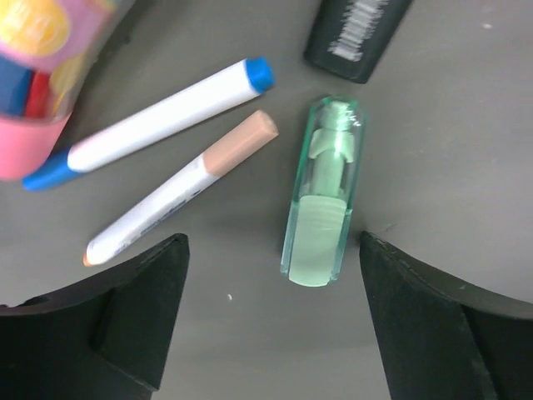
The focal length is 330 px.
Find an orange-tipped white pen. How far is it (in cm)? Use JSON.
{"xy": [258, 129], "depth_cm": 12.2}
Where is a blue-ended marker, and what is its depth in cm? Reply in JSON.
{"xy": [248, 78], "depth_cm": 11.0}
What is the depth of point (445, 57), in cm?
10.8
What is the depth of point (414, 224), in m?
0.143
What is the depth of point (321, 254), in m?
0.141
